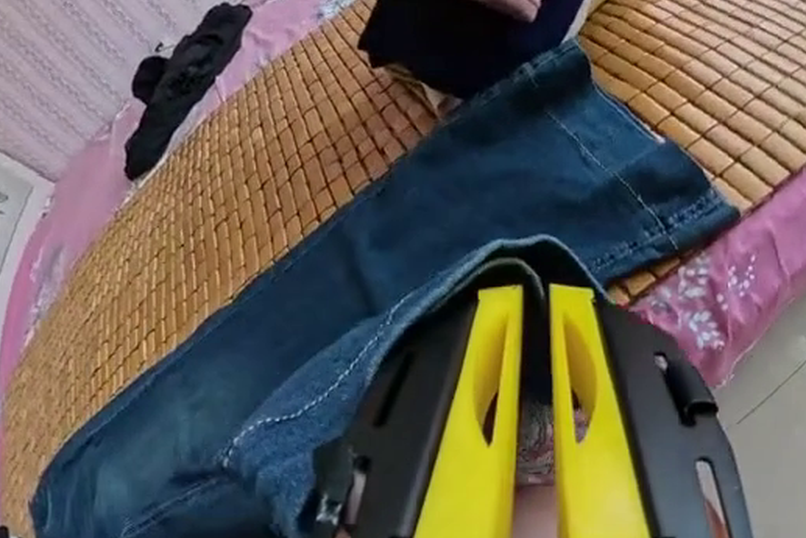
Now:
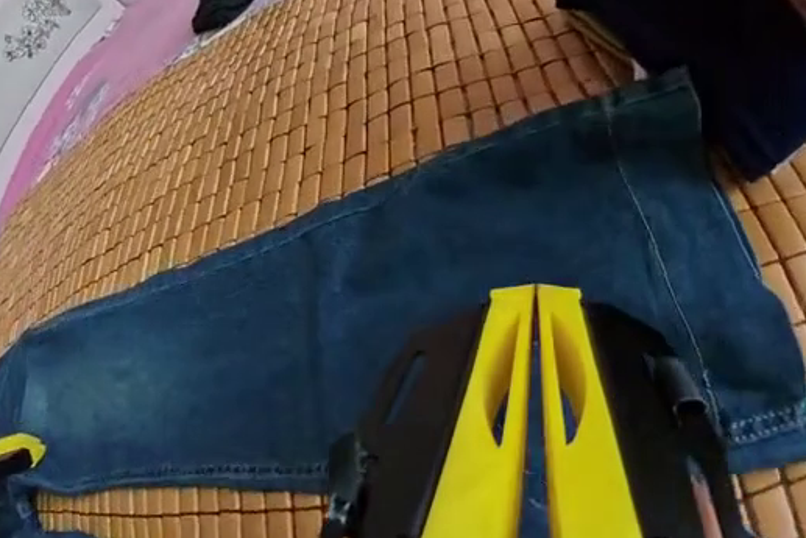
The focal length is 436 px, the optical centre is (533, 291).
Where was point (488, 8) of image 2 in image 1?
[340, 87]
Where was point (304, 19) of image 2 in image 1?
[215, 140]
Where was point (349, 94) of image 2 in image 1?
[261, 178]
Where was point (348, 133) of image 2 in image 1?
[267, 203]
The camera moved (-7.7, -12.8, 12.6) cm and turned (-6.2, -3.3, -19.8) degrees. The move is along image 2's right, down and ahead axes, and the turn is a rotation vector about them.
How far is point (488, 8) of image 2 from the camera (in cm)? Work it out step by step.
Same point in image 1: (340, 87)
Lens distortion: too large to triangulate
Depth: about 42.7 cm
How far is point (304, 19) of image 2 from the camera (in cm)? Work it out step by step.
Same point in image 1: (215, 140)
Lens distortion: too large to triangulate
Depth: about 51.3 cm
